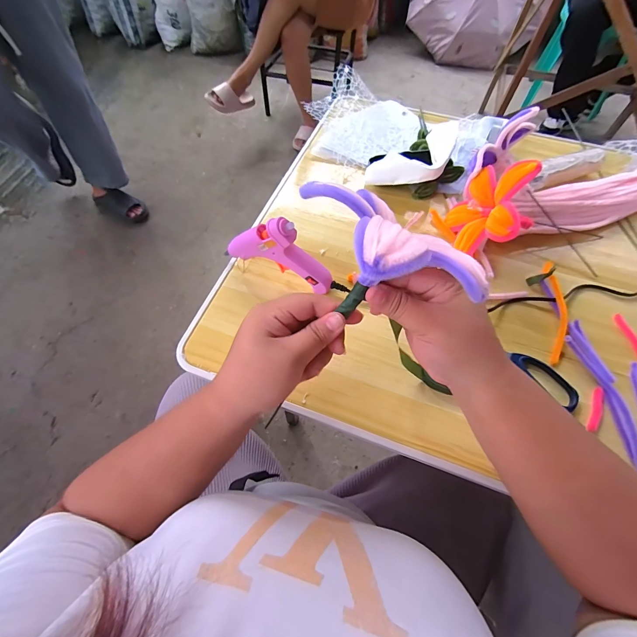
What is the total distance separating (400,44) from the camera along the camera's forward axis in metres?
2.090

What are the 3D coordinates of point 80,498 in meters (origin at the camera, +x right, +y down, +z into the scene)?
(-0.210, 0.159, 0.283)

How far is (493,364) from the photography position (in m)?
0.225

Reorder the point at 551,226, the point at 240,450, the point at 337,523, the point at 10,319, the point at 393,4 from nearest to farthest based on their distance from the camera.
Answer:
the point at 337,523 < the point at 551,226 < the point at 240,450 < the point at 10,319 < the point at 393,4

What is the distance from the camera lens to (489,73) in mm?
1984

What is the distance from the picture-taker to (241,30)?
1939 millimetres

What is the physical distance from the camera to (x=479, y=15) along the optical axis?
6.041 feet

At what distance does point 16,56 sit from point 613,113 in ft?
8.388

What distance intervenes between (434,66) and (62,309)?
2.431 metres

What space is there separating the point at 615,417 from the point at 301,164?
20.33 inches

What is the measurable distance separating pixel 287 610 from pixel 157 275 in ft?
4.365

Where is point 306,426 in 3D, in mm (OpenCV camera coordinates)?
(-39, 346, 1034)

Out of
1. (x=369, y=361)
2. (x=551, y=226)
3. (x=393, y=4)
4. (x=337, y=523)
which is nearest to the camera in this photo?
(x=337, y=523)

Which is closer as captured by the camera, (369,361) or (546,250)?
(369,361)

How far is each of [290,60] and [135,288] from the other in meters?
1.152

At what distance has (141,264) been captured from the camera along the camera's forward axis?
1328 millimetres

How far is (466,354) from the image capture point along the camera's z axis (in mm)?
228

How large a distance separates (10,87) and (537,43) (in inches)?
66.01

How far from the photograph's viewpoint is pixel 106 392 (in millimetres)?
1086

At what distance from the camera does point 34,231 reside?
1.402 meters

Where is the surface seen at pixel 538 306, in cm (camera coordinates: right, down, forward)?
(26.8, -1.5, 39.3)

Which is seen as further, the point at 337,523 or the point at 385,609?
the point at 337,523
